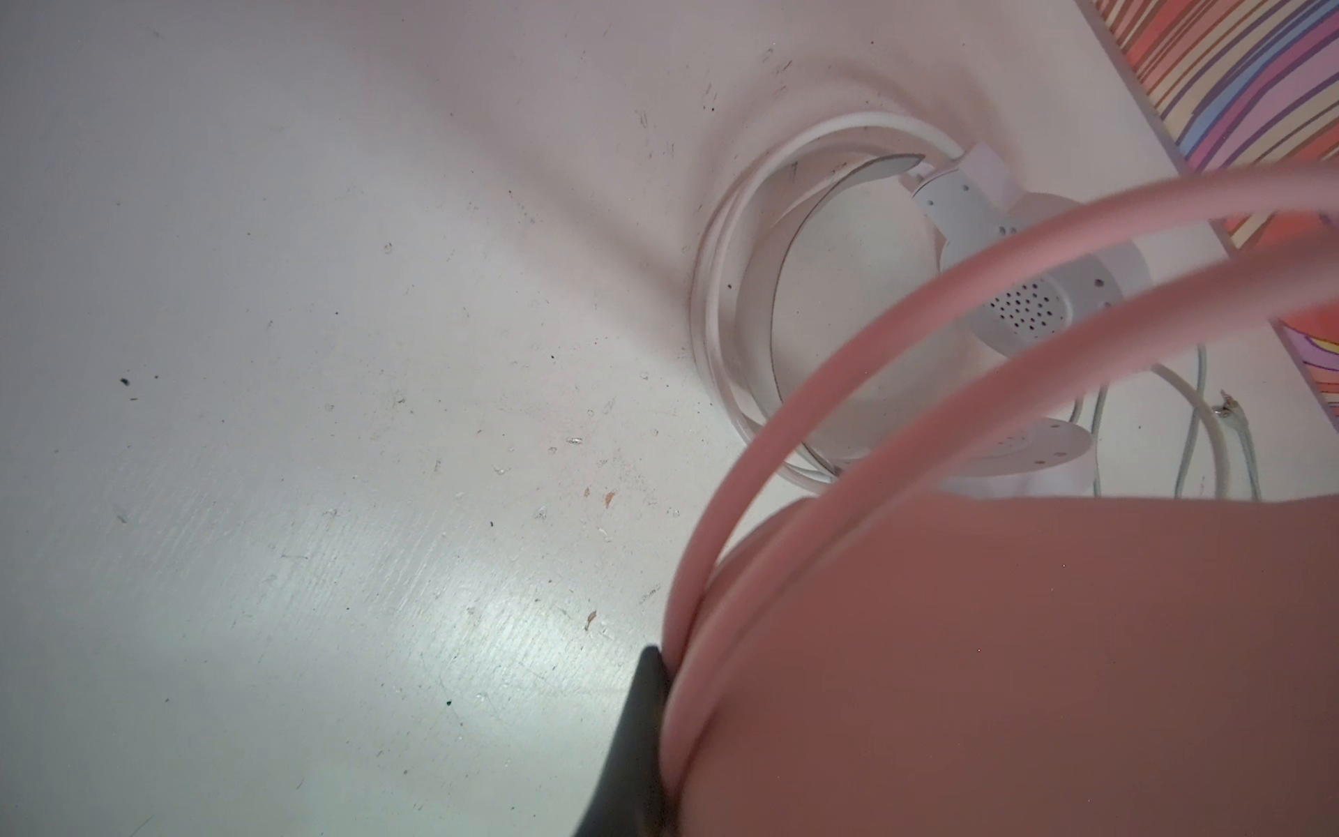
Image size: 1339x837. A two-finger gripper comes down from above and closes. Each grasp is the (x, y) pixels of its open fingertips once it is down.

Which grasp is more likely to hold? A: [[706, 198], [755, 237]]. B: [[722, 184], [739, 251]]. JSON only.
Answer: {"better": "A", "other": "slips"}

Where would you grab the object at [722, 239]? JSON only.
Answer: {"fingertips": [[721, 182], [760, 217]]}

